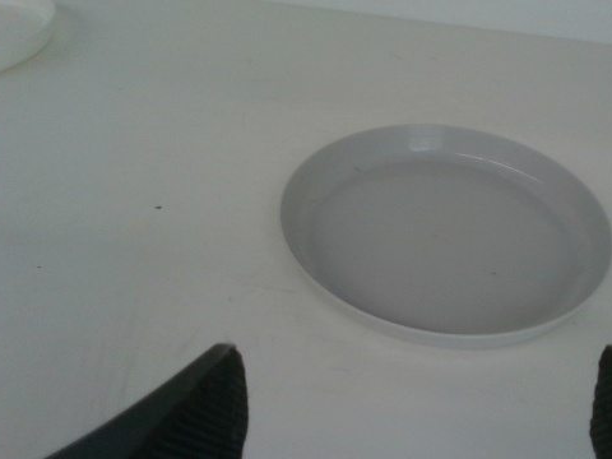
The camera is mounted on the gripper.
The fingertips would draw level with the grey bowl at x=446, y=230 after a forward move of 212 millimeters.
Centering the tool tip on the grey bowl at x=446, y=230 calls for a sideways translation of 25 millimeters right.
